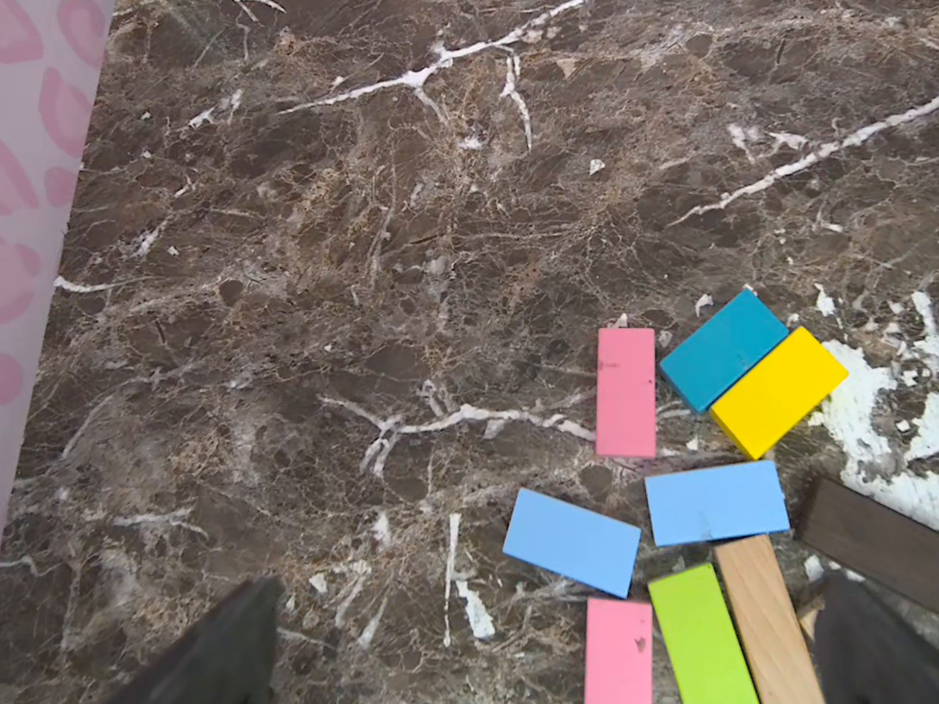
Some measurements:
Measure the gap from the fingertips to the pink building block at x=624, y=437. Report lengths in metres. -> Distance is 0.191 m.
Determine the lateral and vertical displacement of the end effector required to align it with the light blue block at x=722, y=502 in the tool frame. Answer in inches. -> Shift 3.2 in right and 4.5 in down.
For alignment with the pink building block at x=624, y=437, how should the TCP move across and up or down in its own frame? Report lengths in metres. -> Go 0.038 m right and 0.102 m down.
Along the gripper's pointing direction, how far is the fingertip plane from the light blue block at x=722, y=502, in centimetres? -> It's 13.1 cm.
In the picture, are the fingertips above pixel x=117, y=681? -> Yes.
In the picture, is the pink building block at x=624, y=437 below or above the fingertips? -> In the picture, the pink building block at x=624, y=437 is above the fingertips.
